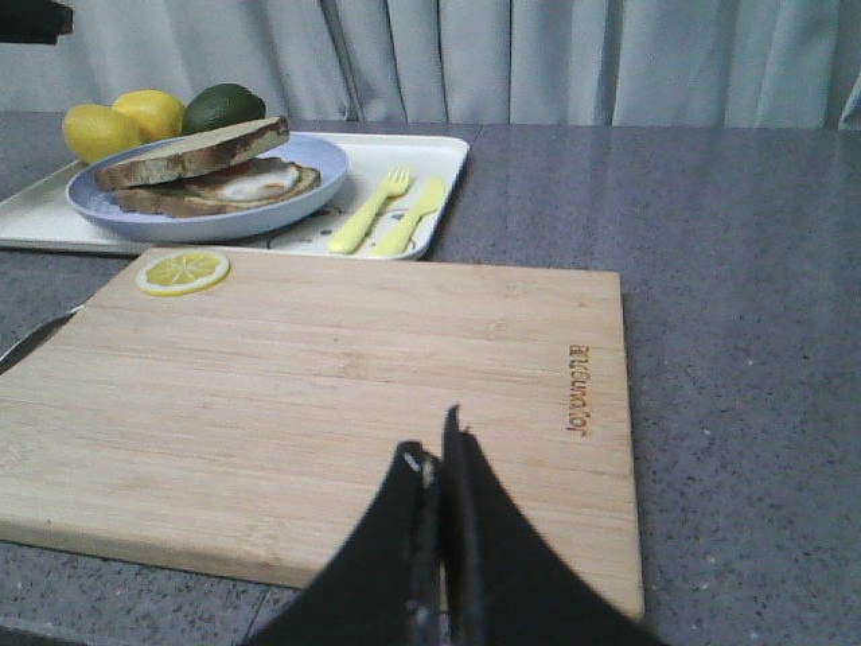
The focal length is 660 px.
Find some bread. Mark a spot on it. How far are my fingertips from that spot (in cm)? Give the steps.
Where the fingertips would meet: at (443, 489), depth ≈ 11.7 cm
Bread: at (202, 154), depth ≈ 48.6 cm
Forward = object depth - fingertip depth = 48.6 - 11.7 = 36.9 cm
Right of the fingertips ≈ -16.6 cm
Down from the fingertips ≈ -14.4 cm
Total distance = sqrt(forward^2 + right^2 + down^2) = sqrt(36.9^2 + (-16.6)^2 + (-14.4)^2) = 42.9 cm
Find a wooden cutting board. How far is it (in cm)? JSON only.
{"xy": [213, 431], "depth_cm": 31.5}
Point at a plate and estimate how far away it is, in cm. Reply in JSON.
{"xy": [94, 202], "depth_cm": 53.5}
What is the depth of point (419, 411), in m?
0.321
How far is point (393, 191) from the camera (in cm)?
57.2
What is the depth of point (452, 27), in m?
0.706
